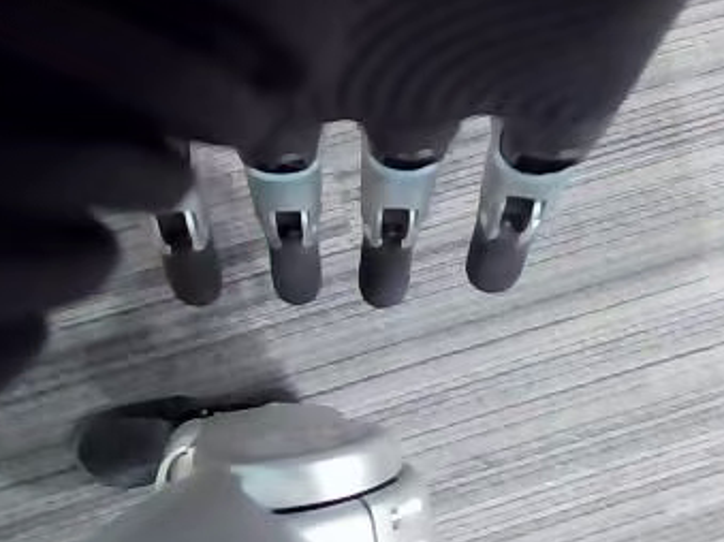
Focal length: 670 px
### Point (33, 312) is how far from the camera? I need it in cm. Tell me briefly.
Close to 8.5 cm.

### Point (261, 346) is how far from the camera? I need it in cm. Tell me briefly.
Close to 53.5 cm.

### Point (142, 344) is how far from the camera? I need it in cm. Tell me briefly.
Close to 51.2 cm.

### Point (342, 355) is how far from the camera? I need it in cm. Tell me briefly.
Close to 54.9 cm.

### Point (402, 331) is how far from the camera? I need it in cm. Tell me briefly.
Close to 56.2 cm.

### Point (432, 321) is how far from the camera? I need it in cm. Tell me briefly.
Close to 56.8 cm.

### What's the depth to point (184, 165)? I need it in cm. Tell me briefly.
Somewhere near 9.2 cm.

### In the actual world, point (142, 344) is how far from point (184, 165)? I need it in cm. Tell me briefly.
Around 45.1 cm, point to point.

